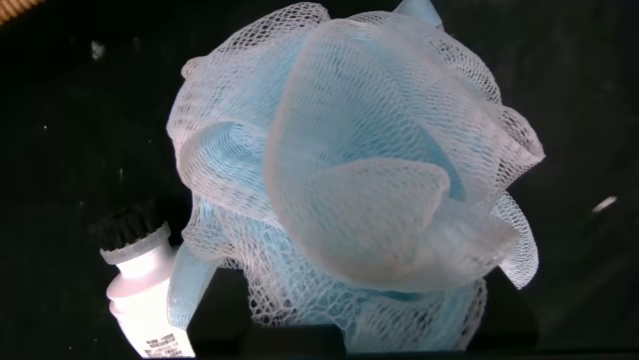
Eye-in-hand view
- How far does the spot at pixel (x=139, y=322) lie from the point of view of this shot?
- 12.8 centimetres
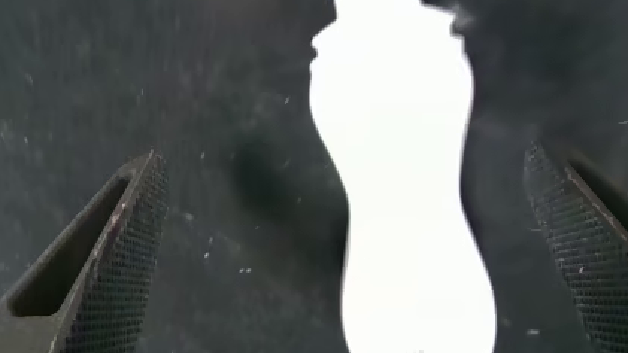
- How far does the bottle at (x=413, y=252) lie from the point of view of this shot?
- 13.4 centimetres
